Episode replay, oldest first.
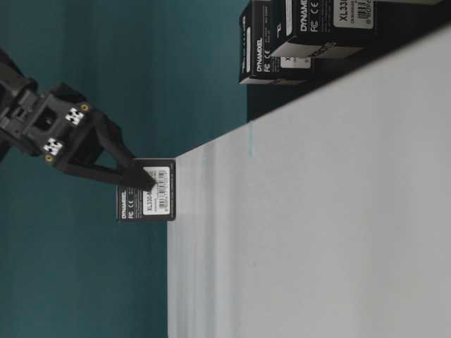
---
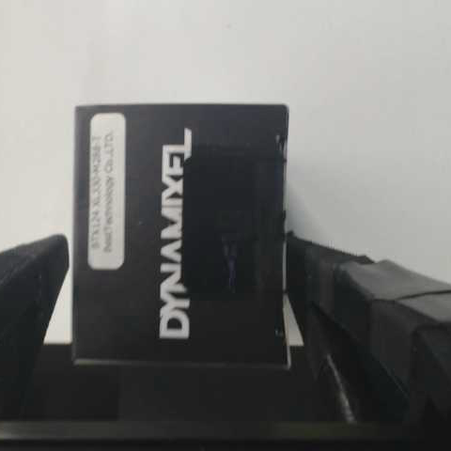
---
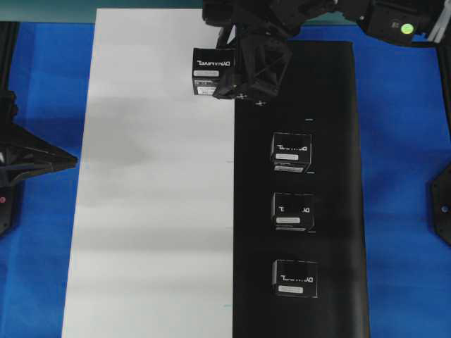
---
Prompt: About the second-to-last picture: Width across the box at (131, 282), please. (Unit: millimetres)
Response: 48

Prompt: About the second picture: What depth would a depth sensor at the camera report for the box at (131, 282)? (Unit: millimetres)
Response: 130

